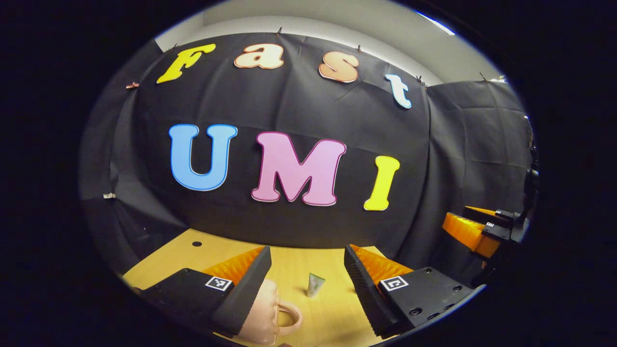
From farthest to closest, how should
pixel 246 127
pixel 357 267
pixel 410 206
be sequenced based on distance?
pixel 410 206 > pixel 246 127 > pixel 357 267

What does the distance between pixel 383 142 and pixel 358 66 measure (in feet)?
1.542

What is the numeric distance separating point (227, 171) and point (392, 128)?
30.45 inches

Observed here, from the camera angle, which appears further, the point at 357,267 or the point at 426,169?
the point at 426,169

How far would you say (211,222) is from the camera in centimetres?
61.8

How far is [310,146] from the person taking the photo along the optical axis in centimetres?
59.4

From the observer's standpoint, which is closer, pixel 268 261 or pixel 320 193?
pixel 268 261

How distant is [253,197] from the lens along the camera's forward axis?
601 mm

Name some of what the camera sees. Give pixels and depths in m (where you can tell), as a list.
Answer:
- small pink suitcase (264, 315)
- light wooden table (294, 262): 0.577 m

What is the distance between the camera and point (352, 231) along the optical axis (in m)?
0.702

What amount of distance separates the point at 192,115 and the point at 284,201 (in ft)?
1.932

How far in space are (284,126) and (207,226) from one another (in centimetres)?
65.5

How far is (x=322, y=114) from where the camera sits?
0.581m

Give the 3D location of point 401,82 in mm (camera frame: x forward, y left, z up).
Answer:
(632, -536, 617)

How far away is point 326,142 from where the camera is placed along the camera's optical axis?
0.598 meters

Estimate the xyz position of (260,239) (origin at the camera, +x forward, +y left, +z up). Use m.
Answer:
(0.662, 0.236, -0.347)

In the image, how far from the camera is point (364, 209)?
68.5 centimetres

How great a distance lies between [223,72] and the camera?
0.465 meters
